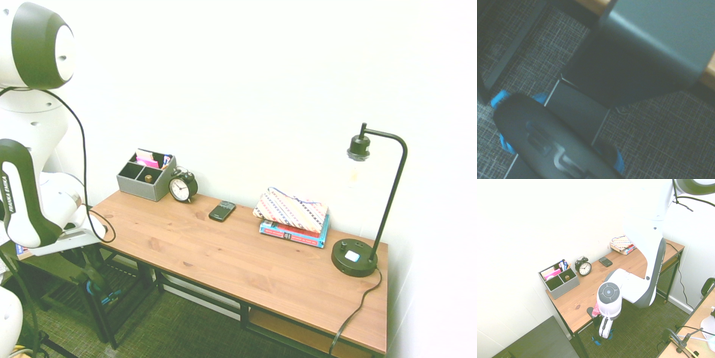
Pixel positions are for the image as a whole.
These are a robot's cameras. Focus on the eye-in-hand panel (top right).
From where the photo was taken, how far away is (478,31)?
85.0cm

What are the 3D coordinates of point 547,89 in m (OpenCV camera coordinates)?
(-0.128, -0.001, 0.878)

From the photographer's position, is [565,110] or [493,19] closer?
[565,110]

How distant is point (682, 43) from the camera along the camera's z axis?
0.107 m

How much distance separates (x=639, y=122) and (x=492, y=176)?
40.8 cm

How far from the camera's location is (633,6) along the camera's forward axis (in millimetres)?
104

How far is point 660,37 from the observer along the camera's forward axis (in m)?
0.105

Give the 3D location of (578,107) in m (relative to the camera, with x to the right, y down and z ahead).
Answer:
(-0.011, 0.011, 0.200)

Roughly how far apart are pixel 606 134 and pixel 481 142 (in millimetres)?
319

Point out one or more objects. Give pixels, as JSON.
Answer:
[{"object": "dark clamp-on hanger", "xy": [650, 49]}]

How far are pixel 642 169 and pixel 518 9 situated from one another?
21.29 inches

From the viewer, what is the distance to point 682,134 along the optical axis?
3.151 ft

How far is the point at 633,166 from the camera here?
2.975 ft

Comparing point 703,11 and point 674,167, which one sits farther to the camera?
point 674,167

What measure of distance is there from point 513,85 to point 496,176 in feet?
0.756

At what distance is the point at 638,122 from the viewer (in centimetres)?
93.7

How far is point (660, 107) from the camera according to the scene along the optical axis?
0.959m

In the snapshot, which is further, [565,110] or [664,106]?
[664,106]
